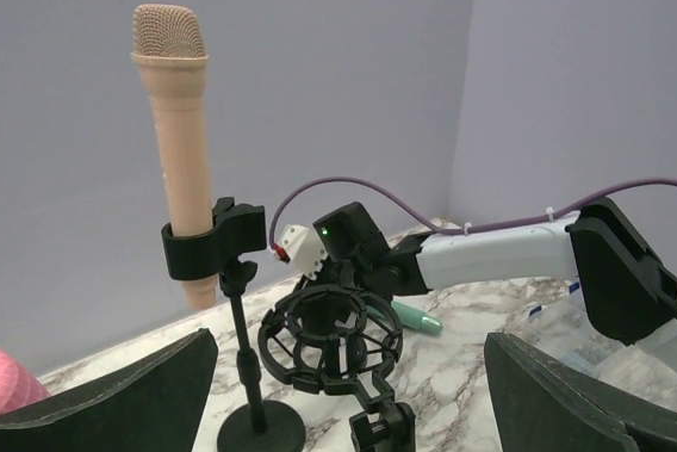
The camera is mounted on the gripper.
**Question:** Is the beige microphone @ (169, 55) left or right of the robot hand?
**Answer:** left

**Question:** How much approach distance remains between the fingertips and the beige microphone @ (169, 55)? Give it in centimetres.
**Answer:** 23.4

